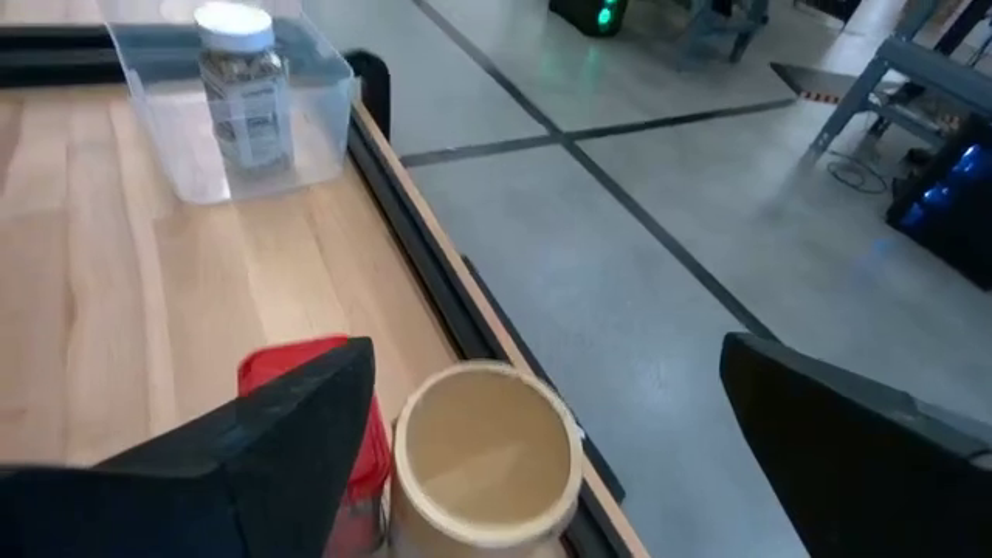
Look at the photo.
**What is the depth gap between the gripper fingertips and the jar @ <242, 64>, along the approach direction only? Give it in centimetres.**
approx. 24.7 cm

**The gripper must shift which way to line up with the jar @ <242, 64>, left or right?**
left

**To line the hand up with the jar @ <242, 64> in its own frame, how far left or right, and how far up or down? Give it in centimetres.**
left 17.1 cm, then up 7.3 cm

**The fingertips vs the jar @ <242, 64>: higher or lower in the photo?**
lower

